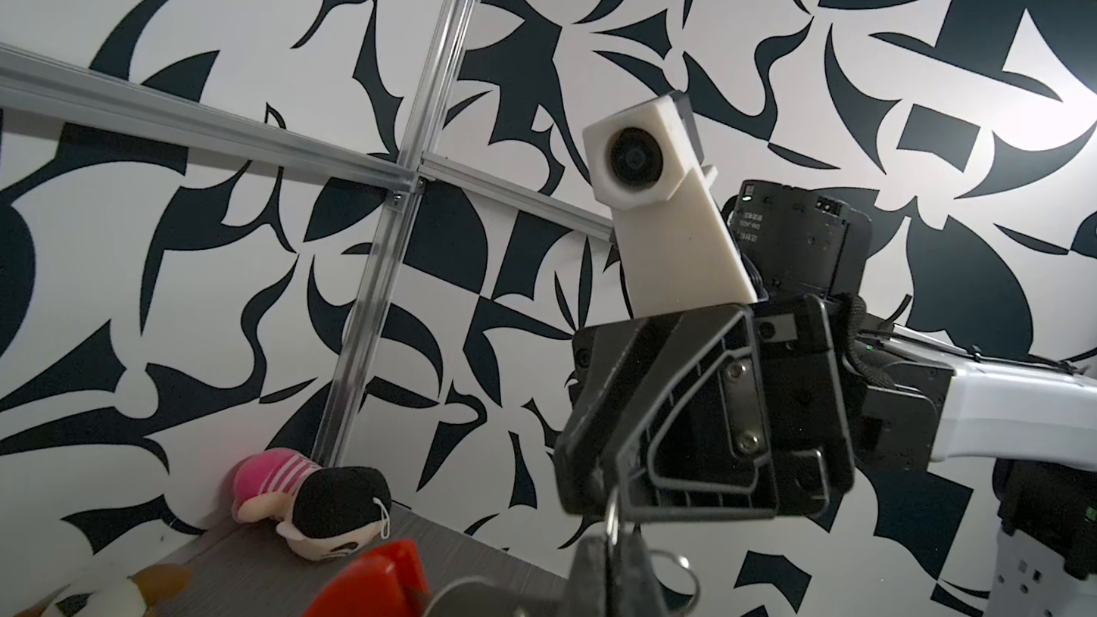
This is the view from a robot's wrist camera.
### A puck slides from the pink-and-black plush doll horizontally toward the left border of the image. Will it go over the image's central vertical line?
no

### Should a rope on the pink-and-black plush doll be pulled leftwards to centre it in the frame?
no

